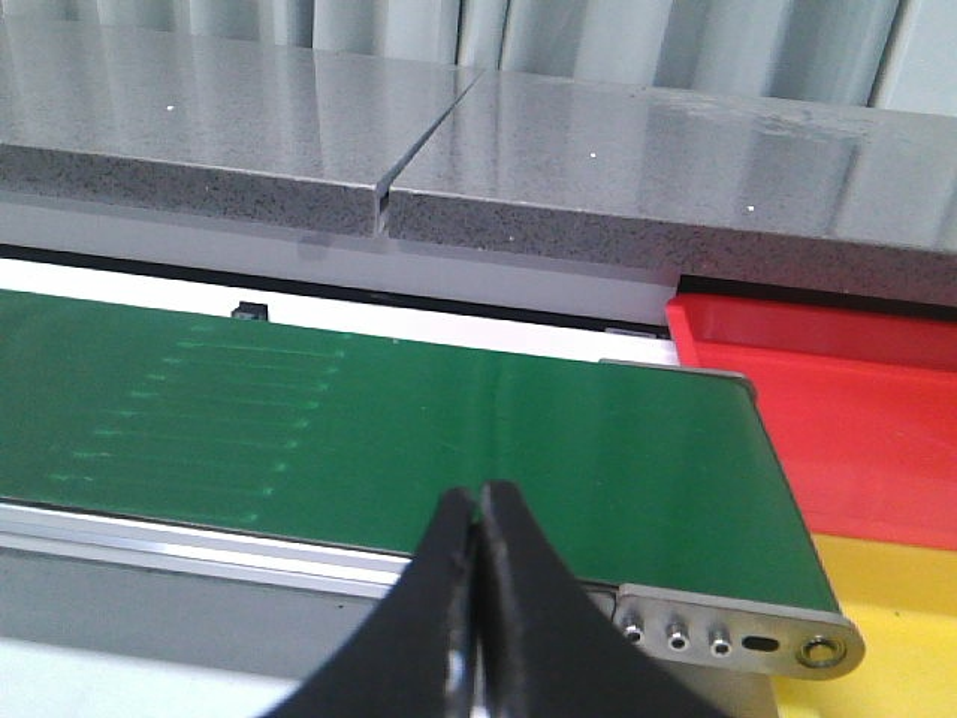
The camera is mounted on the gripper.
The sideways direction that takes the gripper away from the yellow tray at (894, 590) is left.
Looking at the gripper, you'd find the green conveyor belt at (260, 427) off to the left in this shot.
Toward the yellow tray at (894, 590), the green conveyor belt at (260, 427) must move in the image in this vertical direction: down.
